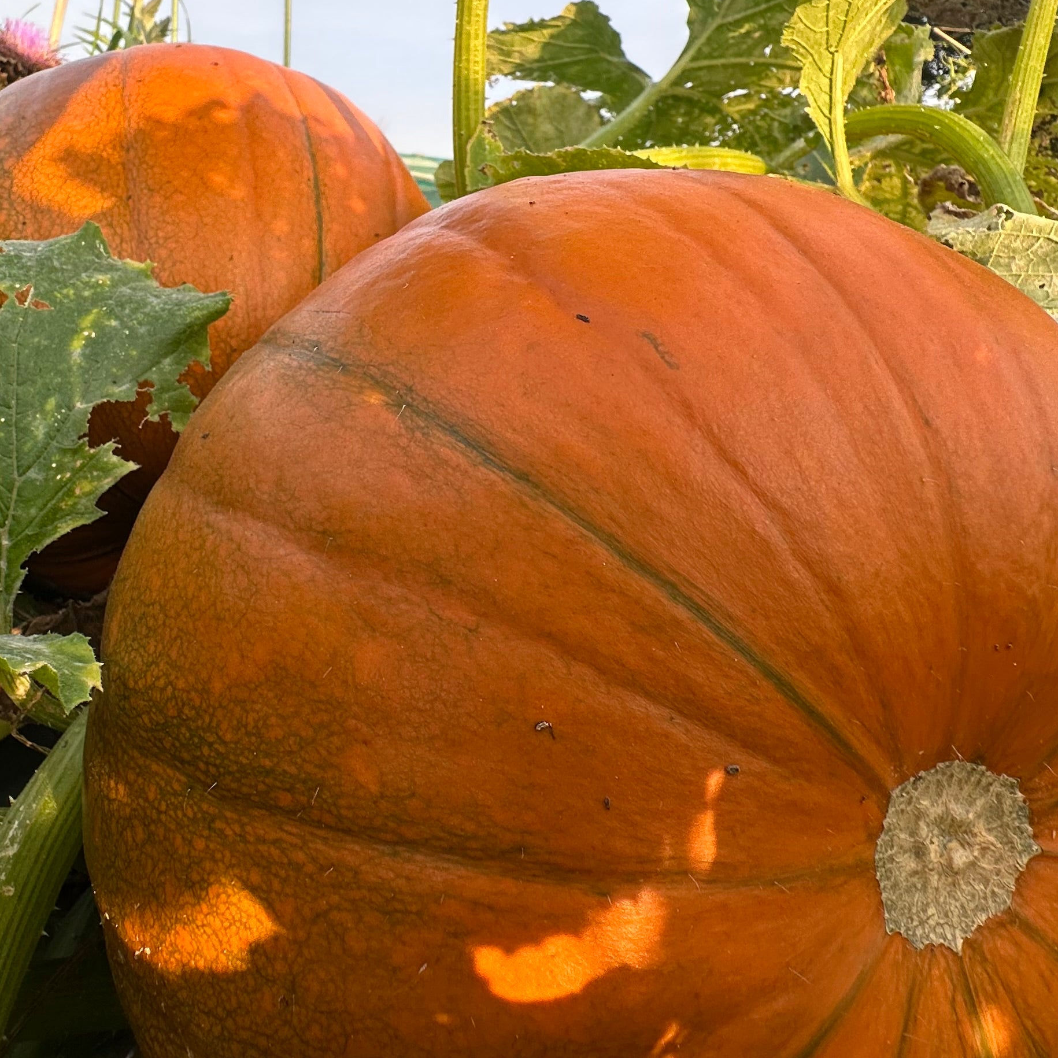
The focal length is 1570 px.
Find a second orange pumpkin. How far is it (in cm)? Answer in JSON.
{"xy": [171, 209], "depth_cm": 60.7}
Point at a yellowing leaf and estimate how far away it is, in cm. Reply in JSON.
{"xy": [871, 2], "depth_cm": 59.2}
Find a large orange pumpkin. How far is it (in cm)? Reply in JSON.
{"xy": [666, 796], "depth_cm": 33.8}
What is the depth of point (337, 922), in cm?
34.6
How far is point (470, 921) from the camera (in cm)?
33.6
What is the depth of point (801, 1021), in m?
0.338
